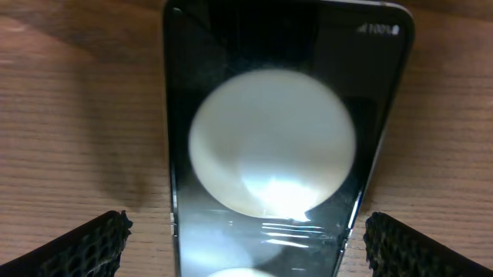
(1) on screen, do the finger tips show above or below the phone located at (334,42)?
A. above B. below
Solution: B.
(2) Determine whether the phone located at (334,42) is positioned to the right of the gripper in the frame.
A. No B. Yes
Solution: B.
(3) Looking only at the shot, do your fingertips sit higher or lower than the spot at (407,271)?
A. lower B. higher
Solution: B.
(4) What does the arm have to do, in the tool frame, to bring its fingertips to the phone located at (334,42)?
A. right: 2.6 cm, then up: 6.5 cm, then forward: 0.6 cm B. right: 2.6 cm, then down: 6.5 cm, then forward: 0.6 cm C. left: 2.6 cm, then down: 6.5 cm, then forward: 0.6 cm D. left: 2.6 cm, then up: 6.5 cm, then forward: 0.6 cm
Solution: A.
